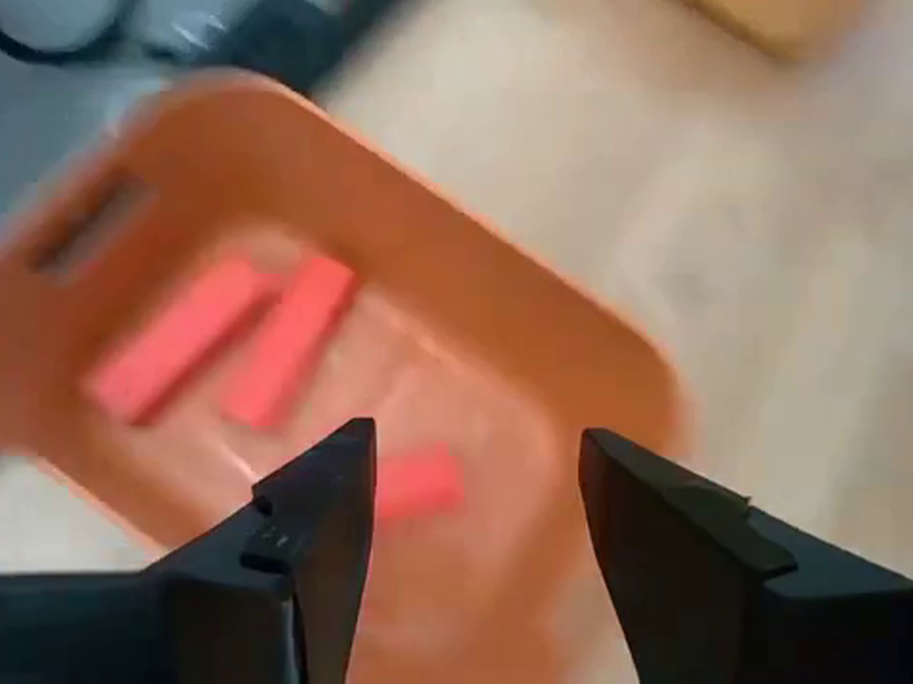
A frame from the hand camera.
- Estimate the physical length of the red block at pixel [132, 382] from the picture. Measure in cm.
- Judging from the image, the red block at pixel [132, 382] is about 8 cm long.
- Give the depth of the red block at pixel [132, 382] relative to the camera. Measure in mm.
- From the lens, the red block at pixel [132, 382] is about 235 mm away.
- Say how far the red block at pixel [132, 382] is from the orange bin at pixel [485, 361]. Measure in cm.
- The direct distance between the red block at pixel [132, 382] and the orange bin at pixel [485, 361] works out to 14 cm.
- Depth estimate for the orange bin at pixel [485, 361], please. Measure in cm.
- The z-distance from the camera to the orange bin at pixel [485, 361] is 26 cm.
